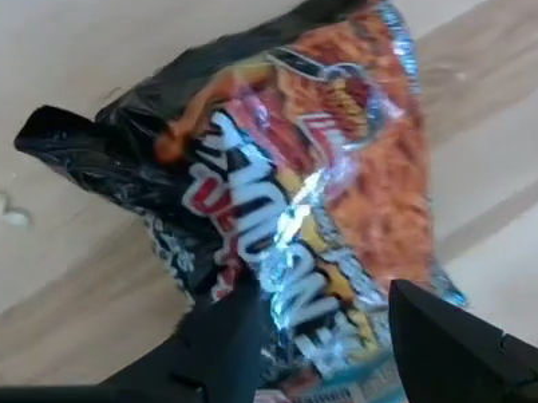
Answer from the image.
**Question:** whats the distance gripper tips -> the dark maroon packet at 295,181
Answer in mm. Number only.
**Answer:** 31

